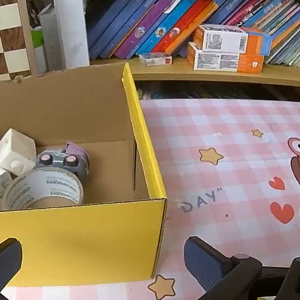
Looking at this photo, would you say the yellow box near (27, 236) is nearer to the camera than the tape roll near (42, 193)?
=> Yes.
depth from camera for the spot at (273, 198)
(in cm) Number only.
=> 33.6
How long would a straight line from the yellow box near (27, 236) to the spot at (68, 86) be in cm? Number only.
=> 20.9
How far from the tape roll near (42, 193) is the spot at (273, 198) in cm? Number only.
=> 28.3
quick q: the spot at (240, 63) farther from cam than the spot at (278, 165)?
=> Yes.
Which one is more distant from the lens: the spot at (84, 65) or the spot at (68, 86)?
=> spot at (84, 65)
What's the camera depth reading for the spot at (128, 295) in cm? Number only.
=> 23.3
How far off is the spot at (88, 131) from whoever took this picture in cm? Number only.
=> 37.9
